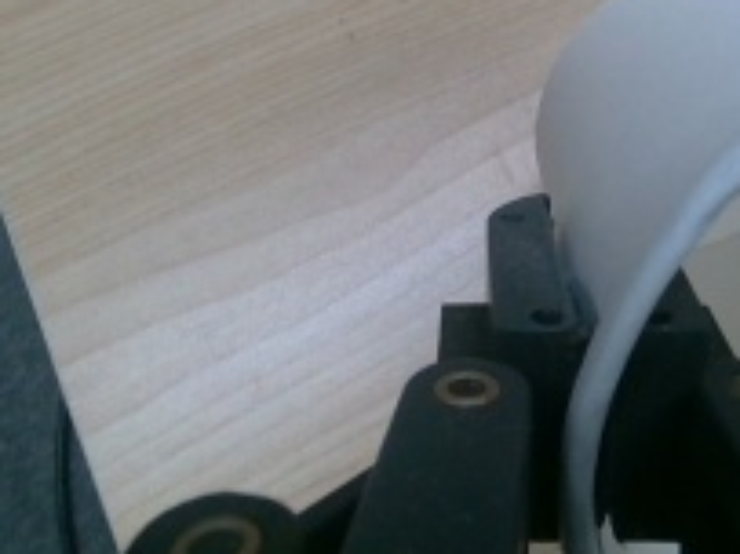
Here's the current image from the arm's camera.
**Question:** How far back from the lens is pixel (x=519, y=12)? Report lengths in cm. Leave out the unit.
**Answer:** 21.8

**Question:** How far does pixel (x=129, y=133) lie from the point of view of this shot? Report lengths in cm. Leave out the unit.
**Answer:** 22.8

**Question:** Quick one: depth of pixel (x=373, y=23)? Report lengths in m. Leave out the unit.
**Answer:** 0.223

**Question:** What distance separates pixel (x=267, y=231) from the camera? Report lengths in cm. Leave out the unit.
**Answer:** 21.9

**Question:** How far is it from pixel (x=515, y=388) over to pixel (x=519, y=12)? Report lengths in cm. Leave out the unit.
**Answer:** 17.0

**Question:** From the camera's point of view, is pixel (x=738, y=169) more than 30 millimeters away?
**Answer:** Yes.

